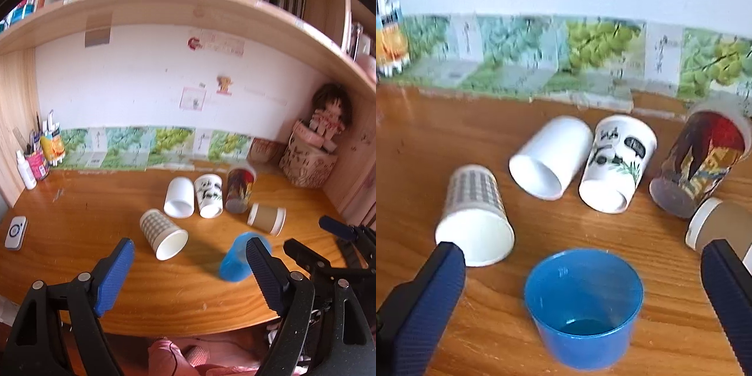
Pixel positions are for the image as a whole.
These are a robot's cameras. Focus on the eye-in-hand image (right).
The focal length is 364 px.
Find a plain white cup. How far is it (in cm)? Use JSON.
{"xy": [552, 157], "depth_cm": 36.9}
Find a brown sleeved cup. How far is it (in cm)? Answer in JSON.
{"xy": [738, 231], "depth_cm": 28.0}
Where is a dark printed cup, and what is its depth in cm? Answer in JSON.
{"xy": [699, 166], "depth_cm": 34.0}
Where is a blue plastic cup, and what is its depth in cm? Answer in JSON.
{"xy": [583, 307], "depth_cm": 26.8}
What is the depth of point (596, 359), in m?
0.223
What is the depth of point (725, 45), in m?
0.497
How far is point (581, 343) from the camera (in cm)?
19.3
